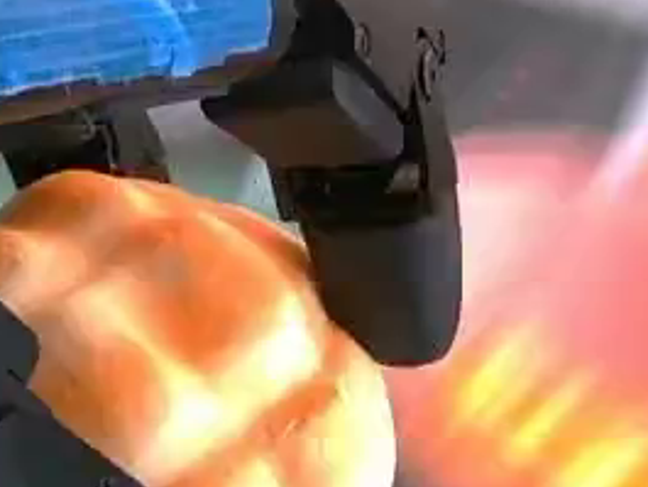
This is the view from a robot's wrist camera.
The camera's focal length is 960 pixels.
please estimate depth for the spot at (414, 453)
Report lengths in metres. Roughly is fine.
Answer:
0.23 m.
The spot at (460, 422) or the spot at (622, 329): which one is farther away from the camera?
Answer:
The spot at (622, 329).
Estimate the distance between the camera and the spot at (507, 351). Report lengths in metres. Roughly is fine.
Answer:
0.33 m.
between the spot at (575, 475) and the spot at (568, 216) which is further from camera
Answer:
The spot at (568, 216).
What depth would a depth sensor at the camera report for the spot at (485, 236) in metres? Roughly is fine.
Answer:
0.33 m.
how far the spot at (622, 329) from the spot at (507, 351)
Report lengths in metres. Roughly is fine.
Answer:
0.05 m.
